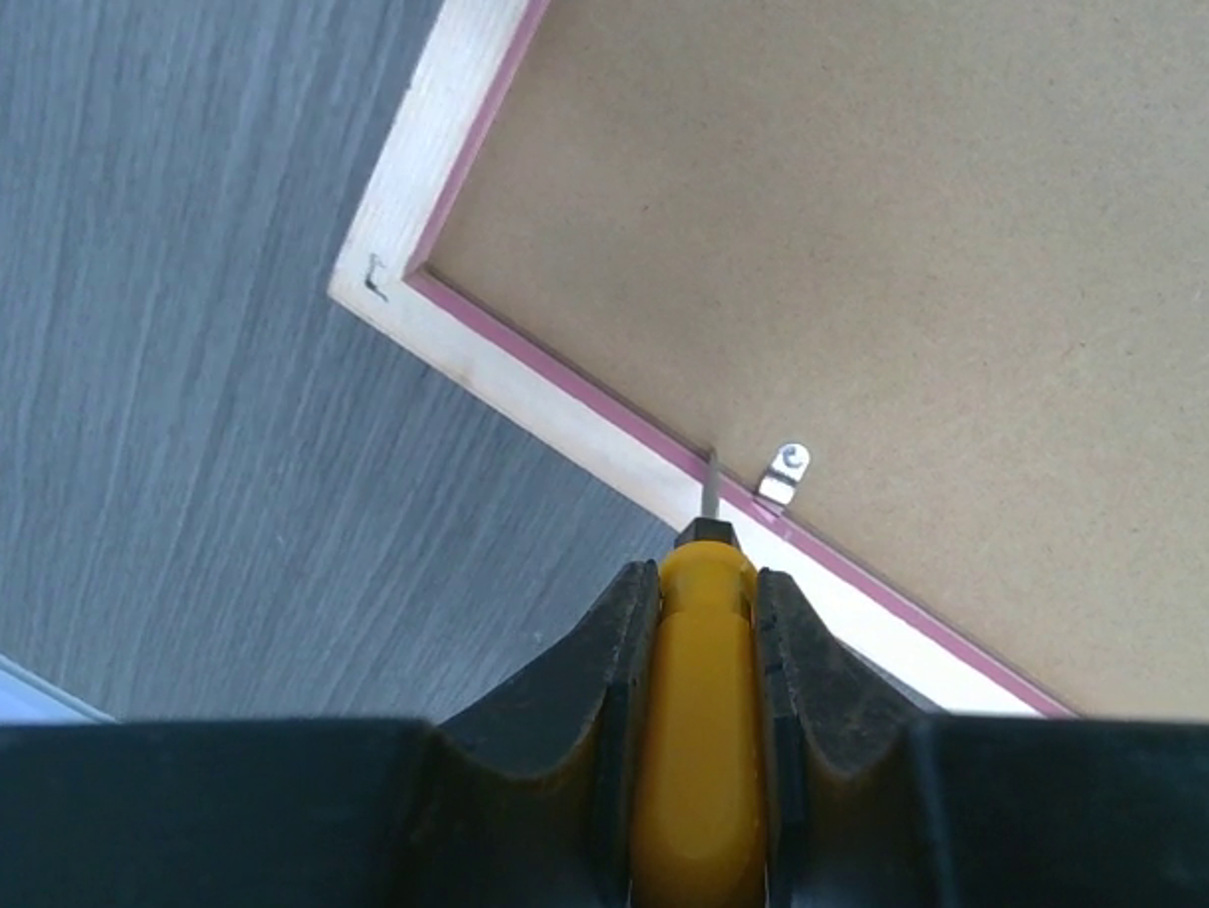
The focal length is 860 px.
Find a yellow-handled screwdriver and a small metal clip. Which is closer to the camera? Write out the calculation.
Yellow-handled screwdriver: pixel (696, 817), depth ≈ 8.6 cm
Small metal clip: pixel (789, 464), depth ≈ 22.1 cm
Compare the depths: 8.6 < 22.1
Closer to the camera: yellow-handled screwdriver
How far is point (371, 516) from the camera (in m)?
0.254
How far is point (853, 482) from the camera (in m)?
0.220
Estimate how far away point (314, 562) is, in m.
0.266
